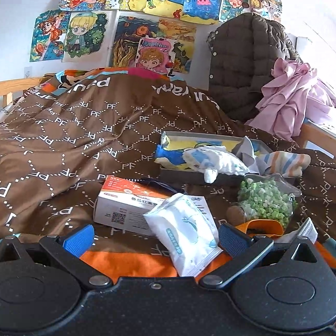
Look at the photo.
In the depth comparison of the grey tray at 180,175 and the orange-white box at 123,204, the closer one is the orange-white box.
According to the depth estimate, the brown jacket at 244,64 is 84 centimetres from the camera.
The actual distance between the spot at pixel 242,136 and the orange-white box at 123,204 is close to 59 centimetres.
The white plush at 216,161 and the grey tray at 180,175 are 9 centimetres apart.
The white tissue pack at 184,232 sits 23 centimetres from the camera.
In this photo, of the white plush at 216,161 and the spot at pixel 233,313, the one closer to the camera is the spot at pixel 233,313.
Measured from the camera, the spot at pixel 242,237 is 11 centimetres away.
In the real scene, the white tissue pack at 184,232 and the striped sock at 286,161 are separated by 37 centimetres, point to point.
